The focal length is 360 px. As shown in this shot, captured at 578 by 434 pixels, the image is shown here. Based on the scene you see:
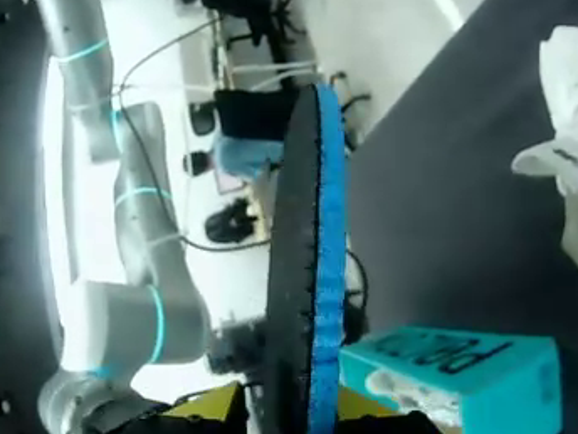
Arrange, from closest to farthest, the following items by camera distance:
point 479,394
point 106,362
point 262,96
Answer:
point 479,394 < point 106,362 < point 262,96

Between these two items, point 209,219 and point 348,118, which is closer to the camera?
point 348,118

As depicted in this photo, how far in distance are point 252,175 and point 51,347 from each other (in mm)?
2321

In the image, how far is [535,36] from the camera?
26.8 cm

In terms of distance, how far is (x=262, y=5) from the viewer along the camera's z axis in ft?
9.344

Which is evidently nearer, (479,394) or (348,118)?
(479,394)

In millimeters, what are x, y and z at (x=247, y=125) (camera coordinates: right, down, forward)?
(-244, -551, 2071)

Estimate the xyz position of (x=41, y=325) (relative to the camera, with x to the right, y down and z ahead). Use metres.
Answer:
(-2.192, 0.903, 2.467)

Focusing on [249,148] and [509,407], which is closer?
[509,407]

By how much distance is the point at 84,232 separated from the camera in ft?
9.862

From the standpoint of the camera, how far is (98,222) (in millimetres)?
3053

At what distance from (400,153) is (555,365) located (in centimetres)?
42.4

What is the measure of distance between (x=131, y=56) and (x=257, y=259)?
2.608m

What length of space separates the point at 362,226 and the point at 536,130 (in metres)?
0.541

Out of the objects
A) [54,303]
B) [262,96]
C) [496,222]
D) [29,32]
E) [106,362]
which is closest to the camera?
[106,362]

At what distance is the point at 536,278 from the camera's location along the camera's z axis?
0.337 m

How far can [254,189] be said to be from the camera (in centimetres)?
271.9

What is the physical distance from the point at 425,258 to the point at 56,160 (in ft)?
10.836

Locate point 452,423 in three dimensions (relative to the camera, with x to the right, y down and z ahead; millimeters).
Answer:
(230, 280, 394)

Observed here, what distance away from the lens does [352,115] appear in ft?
7.939

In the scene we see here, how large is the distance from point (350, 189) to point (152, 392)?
9.191 ft

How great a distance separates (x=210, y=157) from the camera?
7.938 ft

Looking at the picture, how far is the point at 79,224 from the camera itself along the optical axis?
300.7 centimetres
